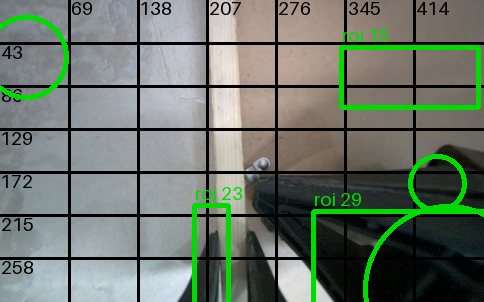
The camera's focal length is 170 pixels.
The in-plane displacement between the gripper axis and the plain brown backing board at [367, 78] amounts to 0.07 metres right and 0.08 metres up.
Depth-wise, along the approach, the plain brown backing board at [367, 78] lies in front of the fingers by 0.03 metres.
